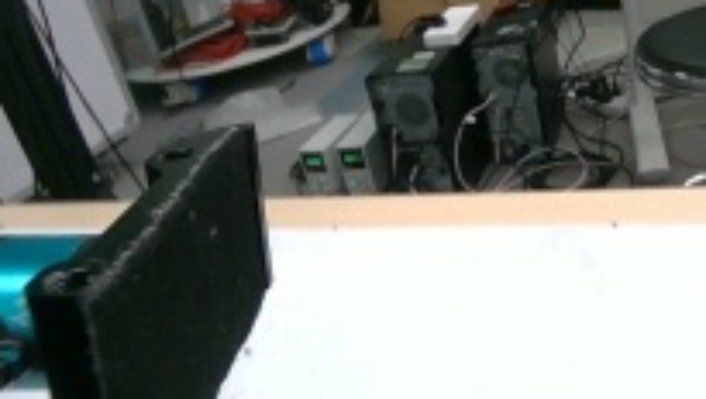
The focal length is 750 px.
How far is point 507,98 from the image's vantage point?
1809mm

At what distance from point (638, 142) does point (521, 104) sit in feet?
0.99

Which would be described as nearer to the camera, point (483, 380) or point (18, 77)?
point (483, 380)

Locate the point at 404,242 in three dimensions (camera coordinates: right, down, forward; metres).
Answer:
(0.036, 0.028, 0.507)

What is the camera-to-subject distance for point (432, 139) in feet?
5.67

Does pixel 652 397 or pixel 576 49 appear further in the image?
pixel 576 49

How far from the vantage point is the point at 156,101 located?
10.236 feet

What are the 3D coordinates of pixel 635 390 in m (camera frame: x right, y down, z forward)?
(0.131, 0.089, 0.340)

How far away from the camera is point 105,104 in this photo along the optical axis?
2475 millimetres

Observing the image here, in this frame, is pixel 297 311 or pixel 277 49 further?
pixel 277 49

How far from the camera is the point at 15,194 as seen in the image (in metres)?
2.15

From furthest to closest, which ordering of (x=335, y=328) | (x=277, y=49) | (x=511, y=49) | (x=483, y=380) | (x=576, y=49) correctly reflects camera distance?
1. (x=277, y=49)
2. (x=576, y=49)
3. (x=511, y=49)
4. (x=335, y=328)
5. (x=483, y=380)

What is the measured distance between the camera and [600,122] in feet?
6.50

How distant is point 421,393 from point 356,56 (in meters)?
2.76

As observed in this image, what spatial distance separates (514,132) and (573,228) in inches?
56.12

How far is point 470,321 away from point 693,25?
2.984 ft

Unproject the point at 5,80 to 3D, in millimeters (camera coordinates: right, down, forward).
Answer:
(-628, -224, 1482)

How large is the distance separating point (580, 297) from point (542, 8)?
162.1 cm

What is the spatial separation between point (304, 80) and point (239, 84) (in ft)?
0.97

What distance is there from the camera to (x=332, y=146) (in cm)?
195.7

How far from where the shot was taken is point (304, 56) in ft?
10.48

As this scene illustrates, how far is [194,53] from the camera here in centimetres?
306.5

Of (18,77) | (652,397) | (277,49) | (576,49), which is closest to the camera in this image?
(652,397)
